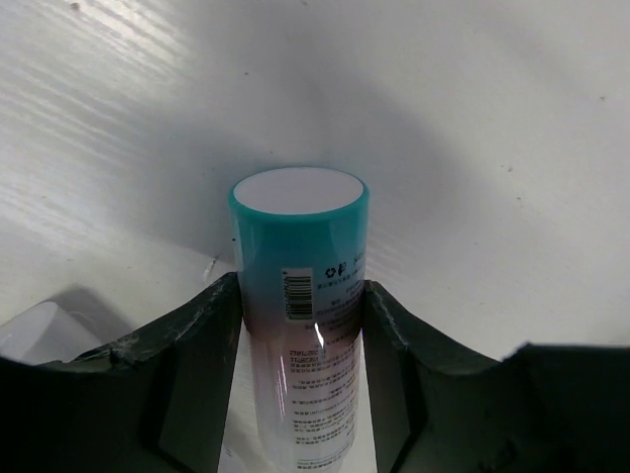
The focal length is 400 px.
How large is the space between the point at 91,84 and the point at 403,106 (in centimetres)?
10.2

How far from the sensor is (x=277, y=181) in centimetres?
13.2

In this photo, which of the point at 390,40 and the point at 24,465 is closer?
the point at 24,465

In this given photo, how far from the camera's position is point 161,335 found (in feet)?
0.289

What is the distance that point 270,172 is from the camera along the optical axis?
0.138 meters

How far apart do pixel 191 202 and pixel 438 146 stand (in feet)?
0.312

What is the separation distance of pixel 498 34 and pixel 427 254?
88 mm

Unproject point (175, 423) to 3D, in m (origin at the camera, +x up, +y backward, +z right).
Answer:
(-0.037, -0.077, -0.027)

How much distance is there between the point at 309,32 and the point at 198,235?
8.0 cm

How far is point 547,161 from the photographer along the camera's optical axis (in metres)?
0.165

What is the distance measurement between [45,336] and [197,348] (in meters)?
0.070

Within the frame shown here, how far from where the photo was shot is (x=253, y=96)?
0.130m

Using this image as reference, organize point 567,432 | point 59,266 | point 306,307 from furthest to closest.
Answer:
point 59,266 > point 306,307 > point 567,432

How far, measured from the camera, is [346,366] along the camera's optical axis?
0.455ft

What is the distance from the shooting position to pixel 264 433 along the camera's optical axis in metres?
0.160

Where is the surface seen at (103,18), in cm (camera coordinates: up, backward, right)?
(6.2, -11.2, -6.0)

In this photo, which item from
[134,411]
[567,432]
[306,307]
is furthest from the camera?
[306,307]

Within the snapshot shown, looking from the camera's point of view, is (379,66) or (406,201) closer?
(379,66)

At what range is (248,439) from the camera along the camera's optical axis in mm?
208

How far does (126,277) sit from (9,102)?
0.067 metres

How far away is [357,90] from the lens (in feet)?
0.447

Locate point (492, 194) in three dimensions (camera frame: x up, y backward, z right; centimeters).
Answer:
(1.8, -16.7, 7.5)

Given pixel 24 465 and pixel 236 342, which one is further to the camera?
pixel 236 342
